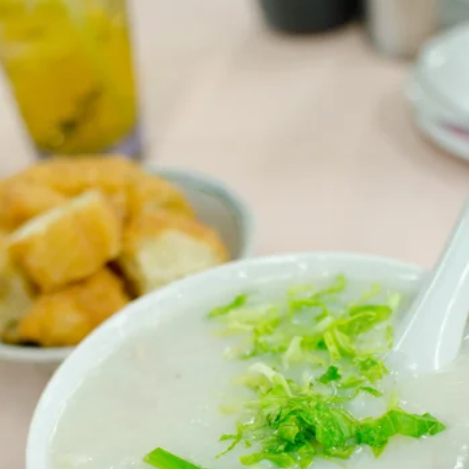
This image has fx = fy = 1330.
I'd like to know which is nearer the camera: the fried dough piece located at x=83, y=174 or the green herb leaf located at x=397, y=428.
The green herb leaf.
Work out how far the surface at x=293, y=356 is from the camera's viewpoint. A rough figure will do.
454 mm.
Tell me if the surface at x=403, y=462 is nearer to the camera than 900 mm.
Yep.
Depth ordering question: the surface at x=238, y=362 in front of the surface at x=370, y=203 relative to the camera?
Yep.
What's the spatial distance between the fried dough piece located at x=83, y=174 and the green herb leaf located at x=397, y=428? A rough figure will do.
245 mm.
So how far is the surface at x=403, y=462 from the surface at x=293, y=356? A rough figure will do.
64 mm.
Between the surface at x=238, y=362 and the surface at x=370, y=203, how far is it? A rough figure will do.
235 mm.
